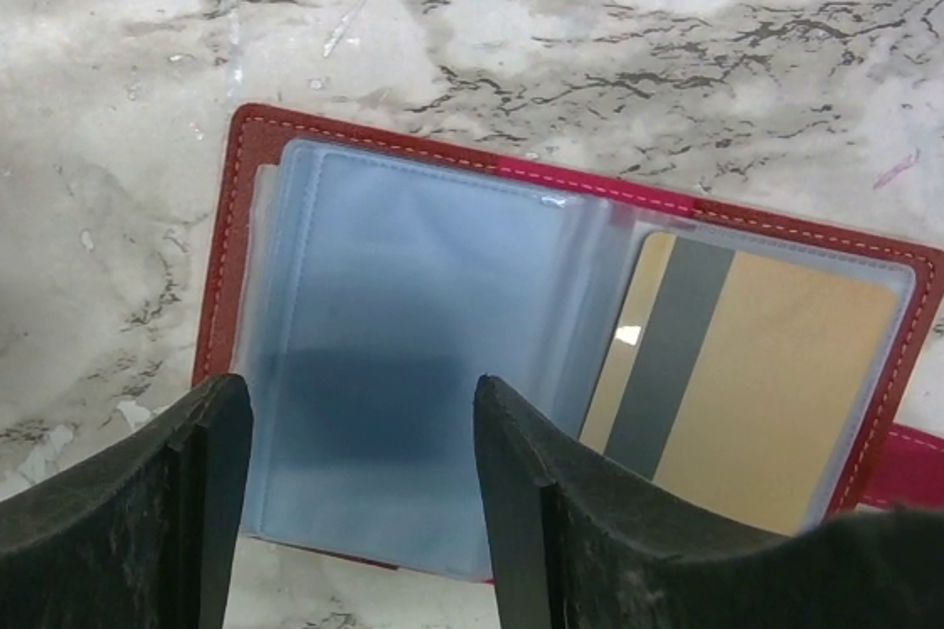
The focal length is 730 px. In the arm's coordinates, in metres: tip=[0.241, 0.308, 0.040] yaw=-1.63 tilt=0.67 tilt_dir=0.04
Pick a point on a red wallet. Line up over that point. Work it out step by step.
Red wallet: at (907, 471)
Where the gripper would land: (368, 367)
Offset right in the picture: about 0.126 m
Offset up in the picture: about -0.027 m
Picture right, in the arm's axes = (cos(yaw), sin(yaw)) = (cos(-1.63), sin(-1.63)) = (-0.059, -0.998)
Picture up, in the arm's axes = (-sin(yaw), cos(yaw)) = (0.998, -0.059)
Move = offset right * picture right + offset up * picture up = 0.126 * (-0.059, -0.998) + (-0.027) * (0.998, -0.059) = (-0.034, -0.124) m
Goal = tip + move = (0.241, 0.308) + (-0.034, -0.124) = (0.207, 0.184) m
Length of the move = sqrt((-0.034)^2 + (-0.124)^2) = 0.129 m
Lined up before the move (within 0.02 m)? 0.129 >= 0.02, so no
